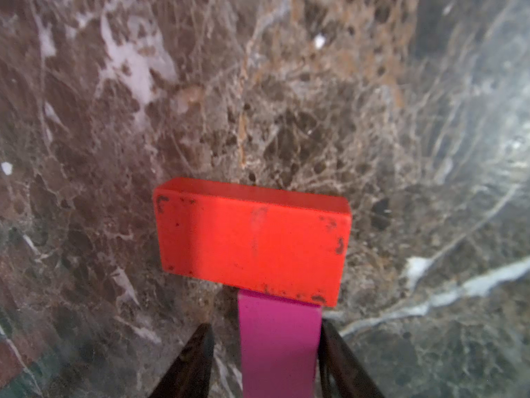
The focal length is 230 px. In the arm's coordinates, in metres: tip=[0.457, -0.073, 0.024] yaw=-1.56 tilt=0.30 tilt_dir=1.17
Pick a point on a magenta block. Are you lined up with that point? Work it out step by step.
Magenta block: pixel (280, 354)
Spot straight below the gripper: (264, 335)
Gap right in the picture ≈ 0.009 m
Gap up in the picture ≈ 0.003 m
Picture right, in the arm's axes = (cos(yaw), sin(yaw)) = (cos(-1.56), sin(-1.56)) = (0.011, -1.000)
Picture up, in the arm's axes = (-sin(yaw), cos(yaw)) = (1.000, 0.011)
Move = gap right × picture right + gap up × picture up = 0.009 × (0.011, -1.000) + 0.003 × (1.000, 0.011) = (0.003, -0.009) m
New position = tip + move = (0.457, -0.073) + (0.003, -0.009) = (0.460, -0.082) m
Distance to move = √(0.003² + (-0.009)²) = 0.009 m
Lined up (within 0.02 m)? 0.009 < 0.02, so yes
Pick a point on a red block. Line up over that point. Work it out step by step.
Red block: pixel (250, 242)
Spot straight below the gripper: (264, 335)
Gap right in the picture ≈ -0.002 m
Gap up in the picture ≈ 0.043 m
Picture right, in the arm's axes = (cos(yaw), sin(yaw)) = (cos(-1.56), sin(-1.56)) = (0.011, -1.000)
Picture up, in the arm's axes = (-sin(yaw), cos(yaw)) = (1.000, 0.011)
Move = gap right × picture right + gap up × picture up = -0.002 × (0.011, -1.000) + 0.043 × (1.000, 0.011) = (0.043, 0.002) m
New position = tip + move = (0.457, -0.073) + (0.043, 0.002) = (0.500, -0.071) m
Distance to move = √(0.043² + 0.002²) = 0.043 m
Lined up already (within 0.02 m)? 0.043 ≥ 0.02, so no
